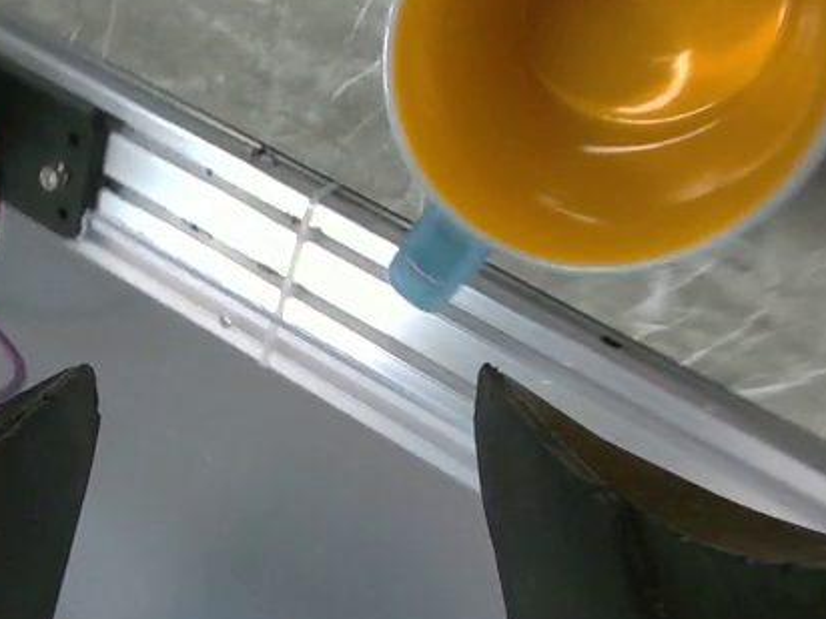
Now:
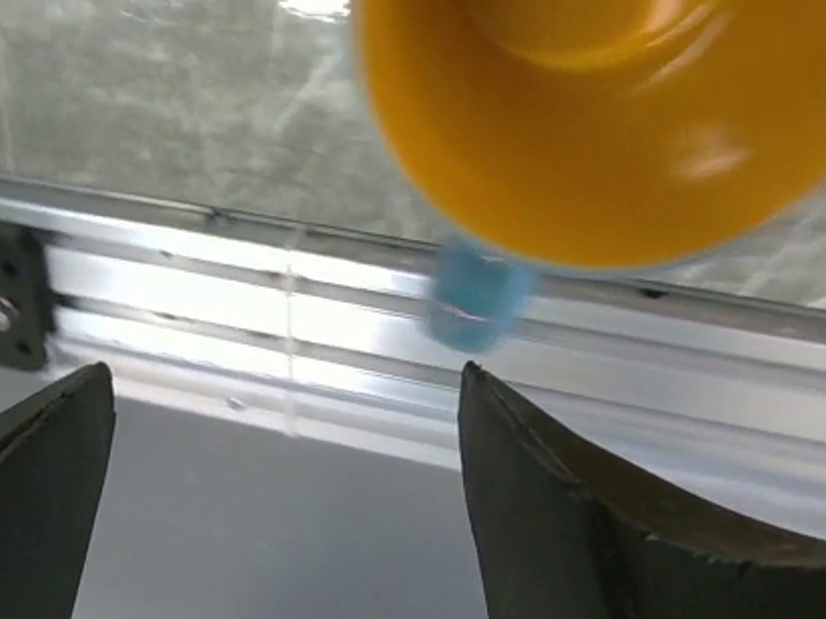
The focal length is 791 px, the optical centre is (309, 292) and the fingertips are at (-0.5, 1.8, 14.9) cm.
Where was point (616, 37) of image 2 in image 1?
[635, 102]
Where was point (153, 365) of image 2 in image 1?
[166, 264]
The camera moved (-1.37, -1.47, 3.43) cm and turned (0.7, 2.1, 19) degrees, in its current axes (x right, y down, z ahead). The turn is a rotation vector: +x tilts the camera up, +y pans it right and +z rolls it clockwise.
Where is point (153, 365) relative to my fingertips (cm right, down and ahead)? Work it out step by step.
In image 1: (166, 264)
Lens distortion: small
Corrected for the turn = (166, 264) rotated by (-0.7, -2.1, -19) degrees = (137, 327)
Disparity in y = 327 - 365 = -38 px
Pixels from centre = 327 - 292 = 35 px
Depth = (focal length * move down - pixels from centre * move ahead) / disparity = (791 * (-1.47) - 35 * 3.43) / (-38) = (-1162.77 - 120.05) / (-38) = -1282.82 / (-38) = 33.8 cm
Right of the camera = (x - centre x) * depth / focal length = (153 - 309) * 33.8 / 791 = -6.7 cm
Down from the camera = (y - centre y) * depth / focal length = (365 - 292) * 33.8 / 791 = 3.1 cm
Offset = (right, down, depth) - fingertips = (-6.7, 3.1, 33.8) - (-0.5, 1.8, 14.9) = (-6.2, 1.3, 18.9) cm
Between the fingers? no
